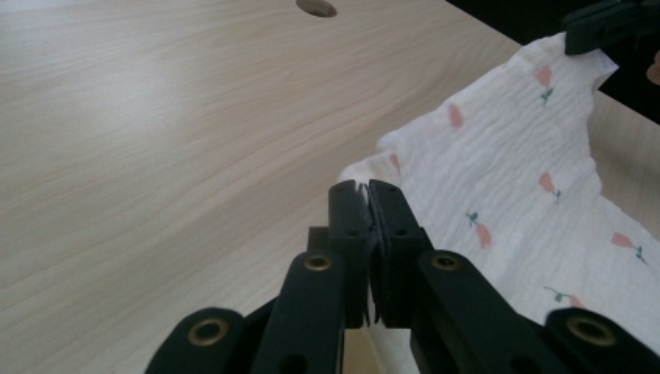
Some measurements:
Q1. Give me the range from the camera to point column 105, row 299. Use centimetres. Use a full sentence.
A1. The estimated depth of point column 105, row 299 from the camera is 14.9 cm.

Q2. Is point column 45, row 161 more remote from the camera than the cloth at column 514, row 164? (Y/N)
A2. N.

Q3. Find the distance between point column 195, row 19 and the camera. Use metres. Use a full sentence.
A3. Point column 195, row 19 lies at roughly 0.310 m from the camera.

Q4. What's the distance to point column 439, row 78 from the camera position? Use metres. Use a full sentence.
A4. The distance between the lens and point column 439, row 78 is 0.358 m.

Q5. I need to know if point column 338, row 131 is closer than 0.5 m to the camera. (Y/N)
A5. Y.

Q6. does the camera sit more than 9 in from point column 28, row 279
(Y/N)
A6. N.

